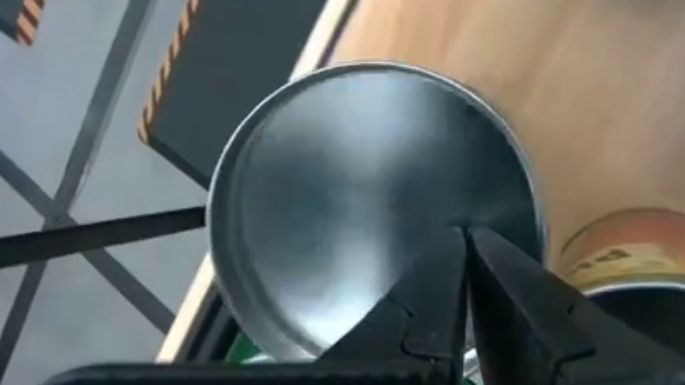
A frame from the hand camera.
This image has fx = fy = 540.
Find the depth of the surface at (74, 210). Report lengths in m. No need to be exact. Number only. 1.61
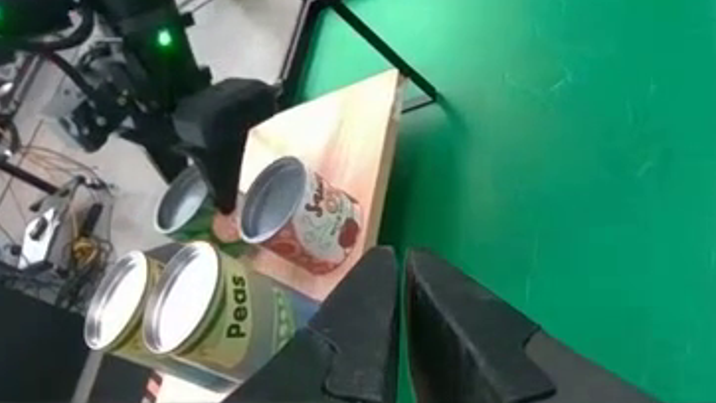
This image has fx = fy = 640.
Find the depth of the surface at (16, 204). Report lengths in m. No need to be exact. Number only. 3.82
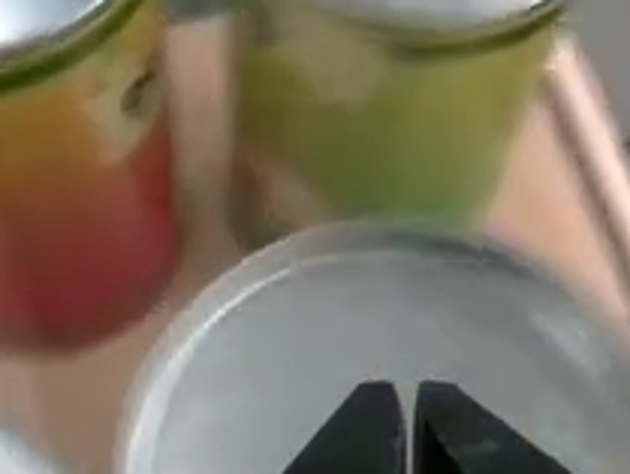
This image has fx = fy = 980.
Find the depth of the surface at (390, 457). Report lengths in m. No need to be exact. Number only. 0.08
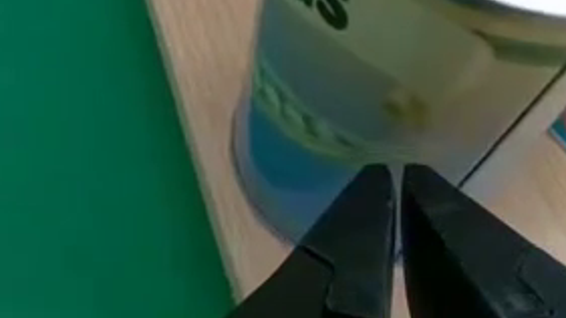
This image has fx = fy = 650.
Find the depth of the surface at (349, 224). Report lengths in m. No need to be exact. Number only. 0.08
